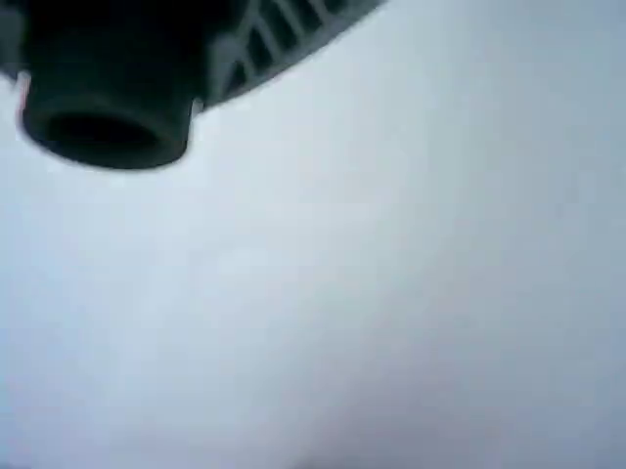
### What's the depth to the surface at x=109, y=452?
29.1 centimeters

